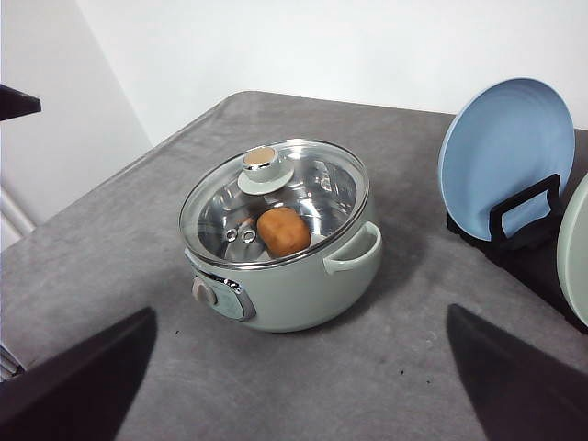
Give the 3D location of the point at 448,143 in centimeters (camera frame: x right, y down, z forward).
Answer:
(16.9, -8.7, 48.1)

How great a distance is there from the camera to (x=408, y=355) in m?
0.461

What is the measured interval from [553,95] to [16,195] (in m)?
1.548

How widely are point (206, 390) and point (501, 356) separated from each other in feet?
1.503

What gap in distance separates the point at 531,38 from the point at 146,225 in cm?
72.2

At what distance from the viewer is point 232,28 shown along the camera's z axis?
1.029 metres

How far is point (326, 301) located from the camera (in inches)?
18.43

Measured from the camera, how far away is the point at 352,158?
52.6 centimetres

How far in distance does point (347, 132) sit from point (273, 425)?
1.916ft

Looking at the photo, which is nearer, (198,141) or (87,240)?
(87,240)

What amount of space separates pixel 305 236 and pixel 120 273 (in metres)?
0.347

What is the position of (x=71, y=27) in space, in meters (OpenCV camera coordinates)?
(-0.732, -0.610, 1.322)

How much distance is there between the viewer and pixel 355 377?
0.456 meters

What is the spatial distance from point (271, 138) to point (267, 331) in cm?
51.2

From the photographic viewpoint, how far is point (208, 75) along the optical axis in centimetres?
119.8

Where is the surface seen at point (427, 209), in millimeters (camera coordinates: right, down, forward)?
(190, -14, 630)

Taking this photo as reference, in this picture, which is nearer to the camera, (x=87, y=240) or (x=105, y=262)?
(x=105, y=262)

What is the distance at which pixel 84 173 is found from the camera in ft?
4.998

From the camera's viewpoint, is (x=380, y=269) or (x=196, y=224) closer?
(x=196, y=224)

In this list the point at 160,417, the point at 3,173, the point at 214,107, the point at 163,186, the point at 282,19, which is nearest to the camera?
the point at 160,417

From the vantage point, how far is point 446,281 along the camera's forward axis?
1.727ft

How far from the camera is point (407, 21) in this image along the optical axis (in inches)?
30.06

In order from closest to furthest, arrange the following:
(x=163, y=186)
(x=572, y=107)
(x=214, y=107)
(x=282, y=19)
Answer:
(x=572, y=107) < (x=163, y=186) < (x=282, y=19) < (x=214, y=107)
